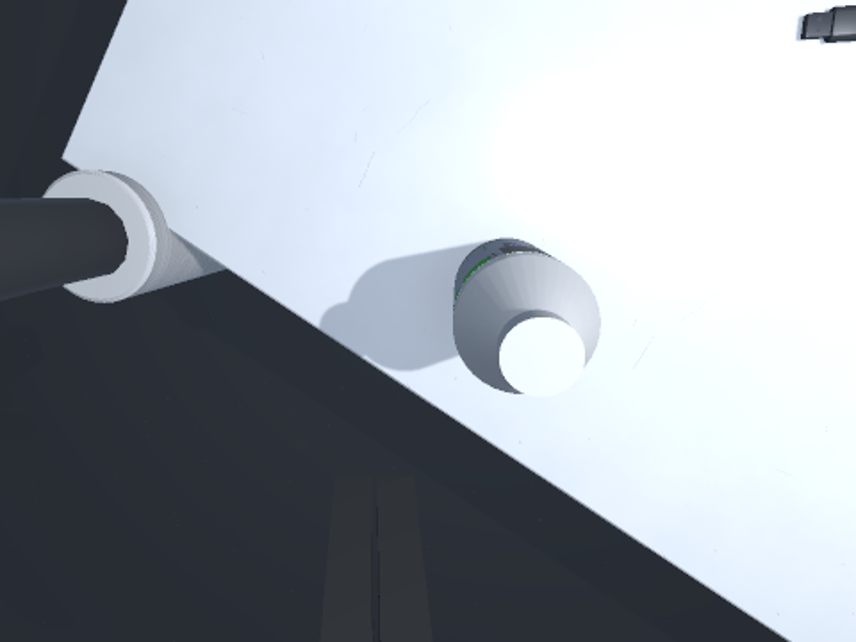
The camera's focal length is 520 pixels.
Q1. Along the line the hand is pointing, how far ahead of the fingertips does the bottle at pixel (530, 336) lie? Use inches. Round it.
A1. I'd say 4 inches.

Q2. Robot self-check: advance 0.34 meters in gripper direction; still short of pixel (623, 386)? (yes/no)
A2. no

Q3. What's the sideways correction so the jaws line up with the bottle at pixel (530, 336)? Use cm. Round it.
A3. 6 centimeters to the right, more or less.

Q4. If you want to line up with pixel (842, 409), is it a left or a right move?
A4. Going by the photo, right.

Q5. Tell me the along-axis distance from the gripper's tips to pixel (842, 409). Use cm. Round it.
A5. Around 19 centimeters forward.

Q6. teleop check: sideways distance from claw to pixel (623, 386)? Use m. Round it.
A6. 0.16 meters to the right or so.

